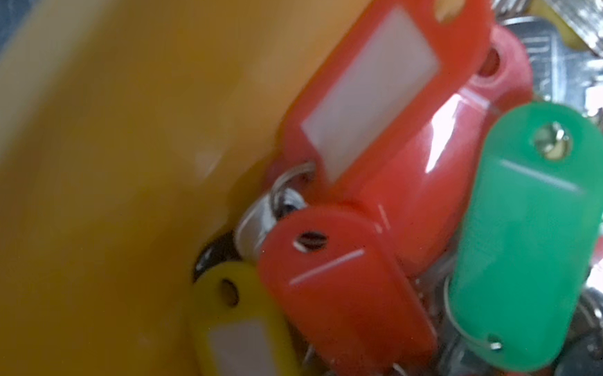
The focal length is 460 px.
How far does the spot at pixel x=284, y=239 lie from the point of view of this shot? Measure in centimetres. 8.7
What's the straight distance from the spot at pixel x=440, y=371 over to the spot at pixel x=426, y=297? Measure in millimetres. 14
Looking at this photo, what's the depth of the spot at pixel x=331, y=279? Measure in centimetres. 8.8
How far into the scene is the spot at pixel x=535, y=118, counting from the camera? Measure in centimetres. 7.1
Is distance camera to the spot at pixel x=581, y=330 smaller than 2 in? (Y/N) N.
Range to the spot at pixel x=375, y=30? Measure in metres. 0.077
